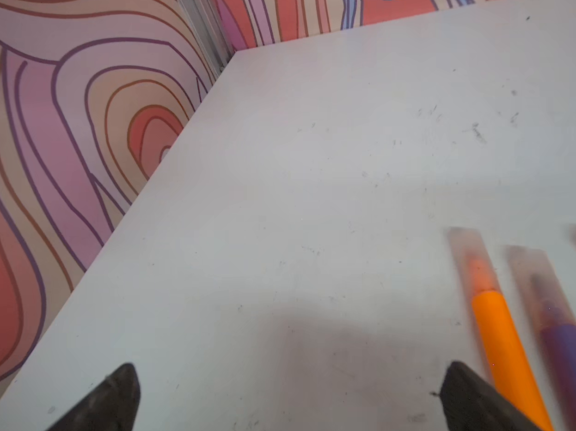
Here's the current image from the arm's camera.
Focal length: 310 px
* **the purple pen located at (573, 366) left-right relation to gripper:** right
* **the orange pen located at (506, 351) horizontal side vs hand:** right
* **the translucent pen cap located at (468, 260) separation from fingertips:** 5.0 inches
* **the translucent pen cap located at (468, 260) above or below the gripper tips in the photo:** above
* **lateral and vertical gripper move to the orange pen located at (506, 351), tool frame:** right 3.7 inches; down 1.0 inches
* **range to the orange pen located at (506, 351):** 5.3 inches
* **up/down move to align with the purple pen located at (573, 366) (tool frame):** down 1.0 inches
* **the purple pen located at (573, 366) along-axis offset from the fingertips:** 0.9 inches
